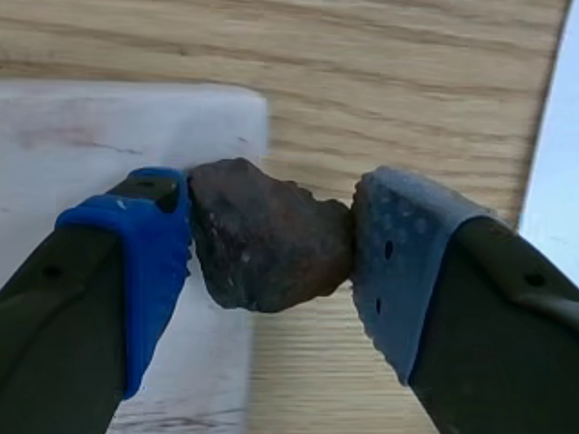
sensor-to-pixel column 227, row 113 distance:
12 cm.
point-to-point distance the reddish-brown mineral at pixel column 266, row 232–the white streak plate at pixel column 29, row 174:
4 cm.
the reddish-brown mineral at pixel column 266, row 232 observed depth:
13 cm.
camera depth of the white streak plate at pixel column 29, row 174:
12 cm.
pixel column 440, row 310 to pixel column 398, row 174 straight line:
3 cm.
